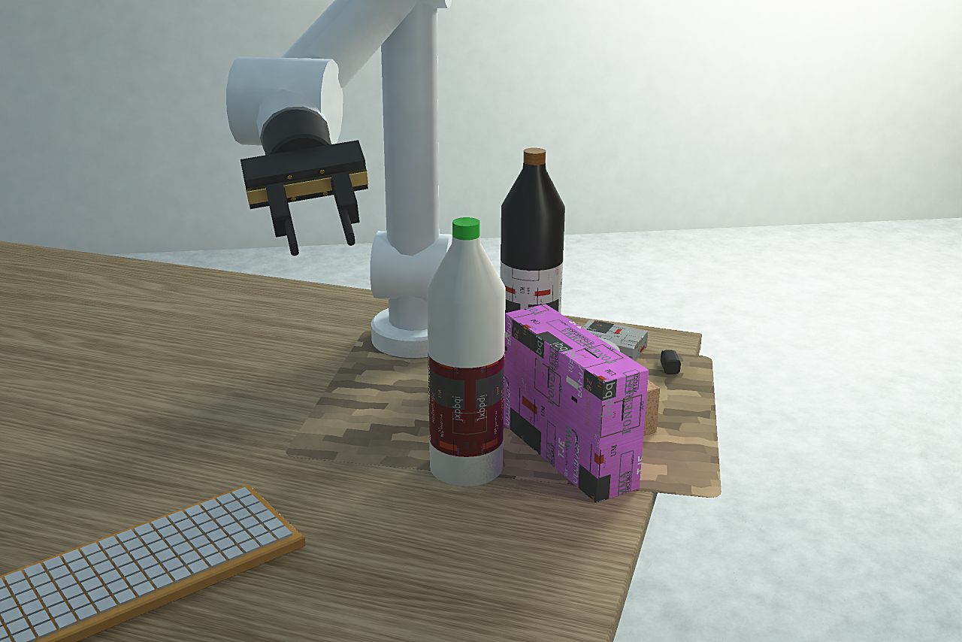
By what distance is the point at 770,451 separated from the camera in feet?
8.581

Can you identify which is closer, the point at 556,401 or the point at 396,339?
the point at 556,401

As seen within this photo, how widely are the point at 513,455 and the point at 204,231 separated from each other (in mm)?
2824

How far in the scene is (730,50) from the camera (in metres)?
3.865

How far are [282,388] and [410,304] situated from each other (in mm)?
221

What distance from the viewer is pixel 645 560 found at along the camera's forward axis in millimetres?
2212

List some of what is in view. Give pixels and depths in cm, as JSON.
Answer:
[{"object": "box", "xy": [575, 401], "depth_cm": 119.5}]

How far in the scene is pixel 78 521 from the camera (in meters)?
1.164

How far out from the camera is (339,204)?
1.060 metres

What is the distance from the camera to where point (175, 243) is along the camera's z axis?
3.868m

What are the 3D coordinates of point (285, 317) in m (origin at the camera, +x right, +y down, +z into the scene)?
(-0.310, -0.005, 1.669)

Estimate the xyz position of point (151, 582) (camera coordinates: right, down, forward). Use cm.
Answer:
(-32.8, 26.1, 104.5)

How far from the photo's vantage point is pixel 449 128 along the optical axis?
3.835 meters

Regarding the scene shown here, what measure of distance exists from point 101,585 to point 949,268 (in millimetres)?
3441

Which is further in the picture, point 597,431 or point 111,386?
point 111,386

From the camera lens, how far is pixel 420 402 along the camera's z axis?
141.6cm

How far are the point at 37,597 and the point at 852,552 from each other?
1742 mm

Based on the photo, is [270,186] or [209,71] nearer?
[270,186]
